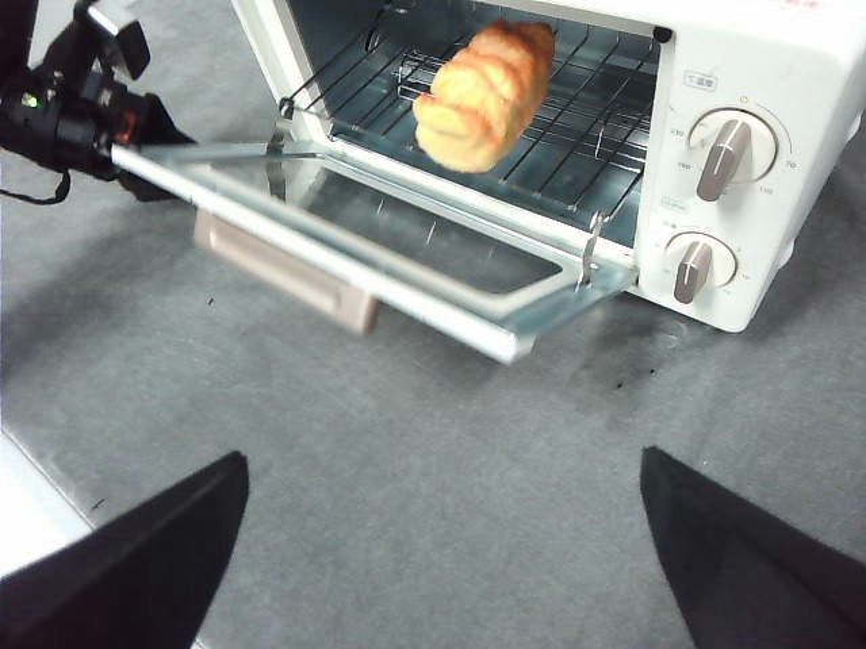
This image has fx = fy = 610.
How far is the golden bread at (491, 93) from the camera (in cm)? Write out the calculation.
True size: about 6.1 cm
Endpoints: (450, 61), (530, 123)
Size in the image = sqrt((530 - 450)^2 + (123 - 61)^2) = 101 px
Depth = focal length * true size / size in the image = 610 * 6.1 / 101 = 36.8 cm
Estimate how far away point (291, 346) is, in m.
0.431
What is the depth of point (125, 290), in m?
0.487
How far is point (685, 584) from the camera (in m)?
0.104
